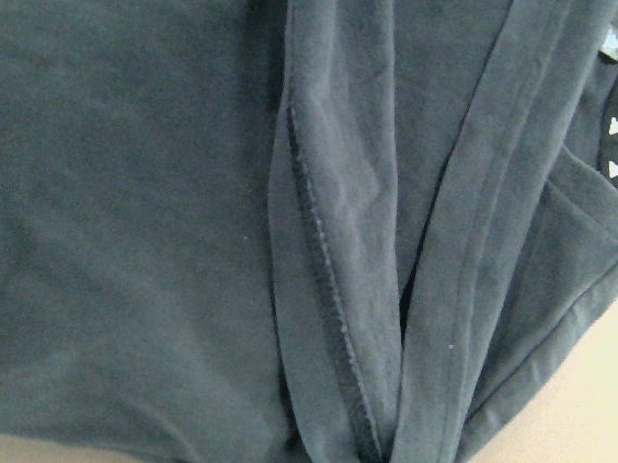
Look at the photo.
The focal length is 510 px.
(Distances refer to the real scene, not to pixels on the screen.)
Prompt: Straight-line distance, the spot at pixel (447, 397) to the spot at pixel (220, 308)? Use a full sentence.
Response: The Euclidean distance from the spot at pixel (447, 397) to the spot at pixel (220, 308) measures 81 millimeters.

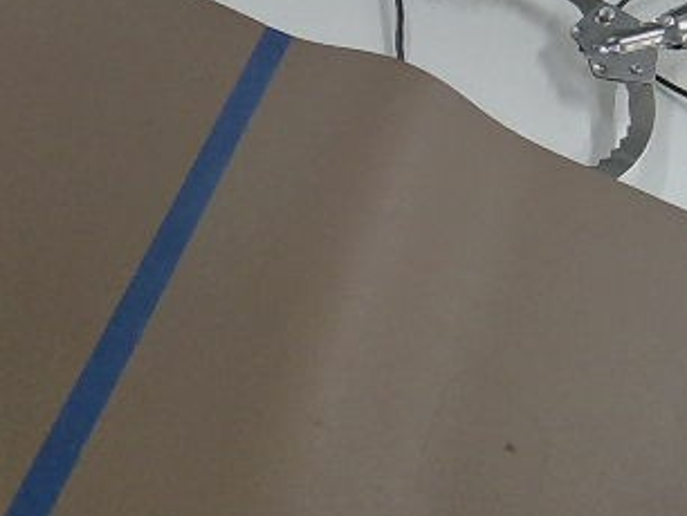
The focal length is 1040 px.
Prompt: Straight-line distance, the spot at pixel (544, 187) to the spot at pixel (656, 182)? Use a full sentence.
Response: The Euclidean distance from the spot at pixel (544, 187) to the spot at pixel (656, 182) measures 180 millimeters.

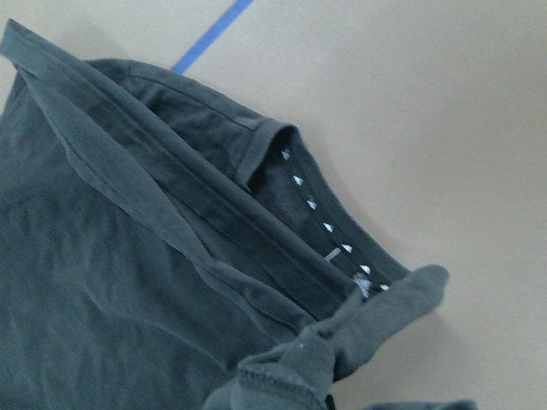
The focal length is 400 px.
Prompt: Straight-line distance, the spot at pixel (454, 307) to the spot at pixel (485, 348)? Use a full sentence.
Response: The Euclidean distance from the spot at pixel (454, 307) to the spot at pixel (485, 348) measures 34 millimeters.

